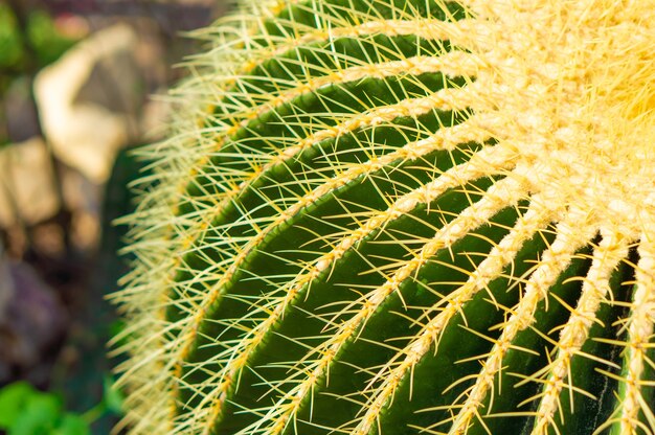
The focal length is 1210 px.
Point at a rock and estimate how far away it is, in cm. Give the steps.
Pixel: (91, 99)
Edge pixels: (76, 168), (112, 26)
Span in the image = √((112 − 76)² + (168 − 26)²) = 146 px
Real span ≈ 21.0 cm
Distance = focal length × real span ÷ span in the image = 1210 × 21.0 ÷ 146 = 174.0 cm
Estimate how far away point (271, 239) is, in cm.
90.6
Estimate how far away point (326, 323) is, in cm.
89.1
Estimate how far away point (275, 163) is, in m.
0.916
